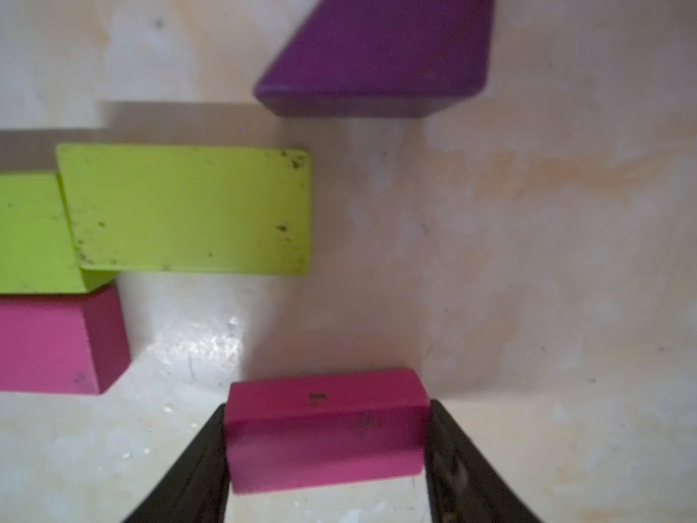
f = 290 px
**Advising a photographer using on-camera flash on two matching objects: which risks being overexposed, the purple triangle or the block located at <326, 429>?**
the purple triangle

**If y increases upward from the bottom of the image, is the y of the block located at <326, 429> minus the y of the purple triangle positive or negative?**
negative

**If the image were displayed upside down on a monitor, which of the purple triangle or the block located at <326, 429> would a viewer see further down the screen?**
the purple triangle

